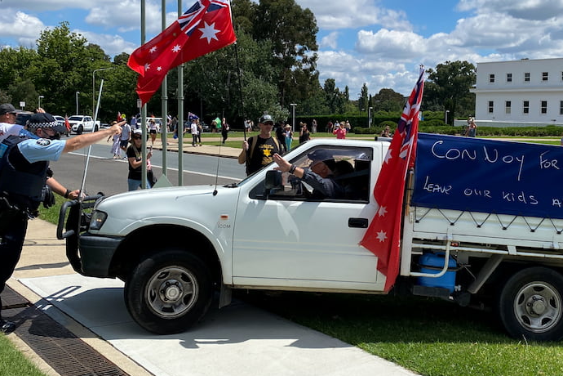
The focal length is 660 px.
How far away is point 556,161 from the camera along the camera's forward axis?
5.45m

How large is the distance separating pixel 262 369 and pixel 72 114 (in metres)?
76.9

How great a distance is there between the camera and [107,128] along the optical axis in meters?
5.75

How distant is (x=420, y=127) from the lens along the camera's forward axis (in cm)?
6662

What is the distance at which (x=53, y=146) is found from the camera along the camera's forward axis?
5664mm

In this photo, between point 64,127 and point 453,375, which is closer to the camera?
point 453,375

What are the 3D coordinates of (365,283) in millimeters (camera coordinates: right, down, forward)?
(724, 819, 5666)

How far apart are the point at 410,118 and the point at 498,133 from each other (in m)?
58.8

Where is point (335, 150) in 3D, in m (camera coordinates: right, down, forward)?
(0.49, -0.34, 5.94)

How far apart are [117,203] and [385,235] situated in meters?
2.37

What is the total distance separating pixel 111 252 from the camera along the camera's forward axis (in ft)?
19.0

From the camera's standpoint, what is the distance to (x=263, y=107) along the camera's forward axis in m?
65.0

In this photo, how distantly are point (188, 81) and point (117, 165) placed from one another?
42854 mm

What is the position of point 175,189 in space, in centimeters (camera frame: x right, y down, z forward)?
(-98, 1, 617)

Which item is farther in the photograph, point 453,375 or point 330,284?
point 330,284

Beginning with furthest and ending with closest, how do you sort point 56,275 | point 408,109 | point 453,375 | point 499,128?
point 499,128, point 56,275, point 408,109, point 453,375

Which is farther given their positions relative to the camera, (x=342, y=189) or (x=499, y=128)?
(x=499, y=128)

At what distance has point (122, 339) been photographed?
18.8 ft

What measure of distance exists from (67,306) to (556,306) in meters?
4.64

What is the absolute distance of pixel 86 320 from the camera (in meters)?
6.22

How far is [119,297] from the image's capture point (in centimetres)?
705

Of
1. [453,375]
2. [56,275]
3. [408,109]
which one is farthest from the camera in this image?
[56,275]

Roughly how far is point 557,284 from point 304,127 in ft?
68.6
